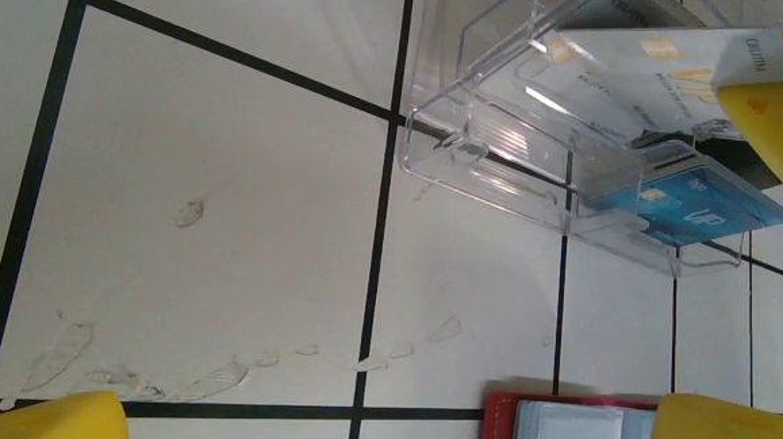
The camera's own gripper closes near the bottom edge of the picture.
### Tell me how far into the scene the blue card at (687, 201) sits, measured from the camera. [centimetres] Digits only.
23.2

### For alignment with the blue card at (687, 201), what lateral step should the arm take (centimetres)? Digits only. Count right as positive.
13.2

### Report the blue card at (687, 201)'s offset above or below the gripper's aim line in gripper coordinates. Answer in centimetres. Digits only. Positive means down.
2.2

